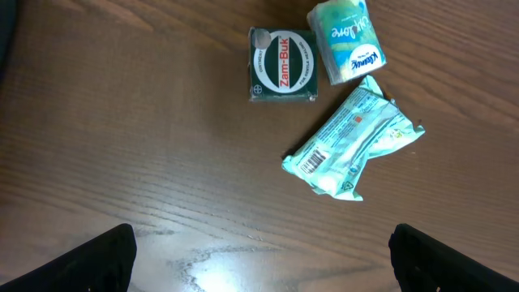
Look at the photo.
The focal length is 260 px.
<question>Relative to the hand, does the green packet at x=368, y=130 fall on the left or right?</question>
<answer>Right.</answer>
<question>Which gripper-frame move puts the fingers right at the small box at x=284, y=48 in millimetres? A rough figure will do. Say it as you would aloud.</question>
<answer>Right by twenty millimetres, then up by forty-seven millimetres, then forward by one hundred eighty-two millimetres.</answer>
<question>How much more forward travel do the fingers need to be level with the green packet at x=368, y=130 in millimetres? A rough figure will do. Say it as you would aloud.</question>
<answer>One hundred fifty-two millimetres.</answer>
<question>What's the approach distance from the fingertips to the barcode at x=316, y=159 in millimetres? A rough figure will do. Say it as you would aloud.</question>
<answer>One hundred forty-three millimetres.</answer>
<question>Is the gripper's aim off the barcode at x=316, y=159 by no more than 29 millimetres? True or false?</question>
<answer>False.</answer>
